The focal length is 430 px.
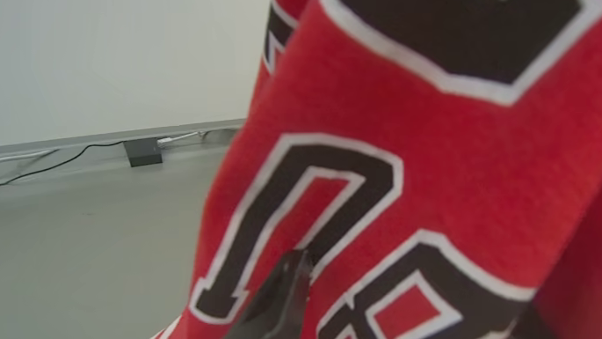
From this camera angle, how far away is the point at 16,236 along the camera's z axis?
65.7 centimetres

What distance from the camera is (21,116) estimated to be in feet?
2.468

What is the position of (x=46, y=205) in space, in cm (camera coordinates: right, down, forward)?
(-37.4, 5.9, 73.5)

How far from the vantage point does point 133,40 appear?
774 millimetres

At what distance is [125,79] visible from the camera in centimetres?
79.3

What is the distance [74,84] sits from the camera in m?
0.769

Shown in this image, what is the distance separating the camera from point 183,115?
842mm

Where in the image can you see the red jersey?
[457,165]

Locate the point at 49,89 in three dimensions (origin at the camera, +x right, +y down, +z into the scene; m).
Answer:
(-0.364, -0.111, 0.758)

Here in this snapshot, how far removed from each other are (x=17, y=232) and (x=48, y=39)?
27.8cm

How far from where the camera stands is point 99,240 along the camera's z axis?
0.660 meters

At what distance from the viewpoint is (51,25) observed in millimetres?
730

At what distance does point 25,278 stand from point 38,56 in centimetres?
32.7
